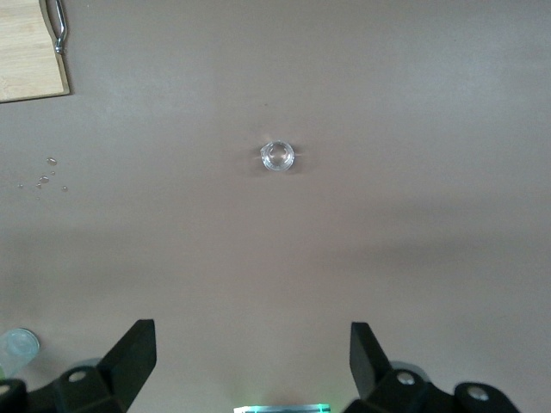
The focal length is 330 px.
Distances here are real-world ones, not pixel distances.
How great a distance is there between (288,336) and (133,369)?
548mm

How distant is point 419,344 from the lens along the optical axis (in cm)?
63.9

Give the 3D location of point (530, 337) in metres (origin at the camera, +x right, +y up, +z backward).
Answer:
(0.487, -0.250, -0.635)

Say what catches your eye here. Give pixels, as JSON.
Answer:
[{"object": "small clear glass", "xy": [279, 156]}]

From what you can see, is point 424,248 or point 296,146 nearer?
point 296,146

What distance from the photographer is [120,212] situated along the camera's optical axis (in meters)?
0.586

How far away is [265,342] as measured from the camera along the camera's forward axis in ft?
2.100

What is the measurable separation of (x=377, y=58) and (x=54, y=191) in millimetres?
590

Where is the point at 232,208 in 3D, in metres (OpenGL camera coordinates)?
(-0.078, -0.001, -0.582)

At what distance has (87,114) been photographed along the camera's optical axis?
54.9 cm

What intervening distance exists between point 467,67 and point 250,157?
0.378 meters

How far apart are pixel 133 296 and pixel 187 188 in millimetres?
235

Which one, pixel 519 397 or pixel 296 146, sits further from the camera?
pixel 519 397

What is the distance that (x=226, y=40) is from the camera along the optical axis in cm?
52.2

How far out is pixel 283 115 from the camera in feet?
1.793

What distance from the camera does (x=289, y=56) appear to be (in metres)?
0.527

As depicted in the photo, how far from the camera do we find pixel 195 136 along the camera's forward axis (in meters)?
0.555
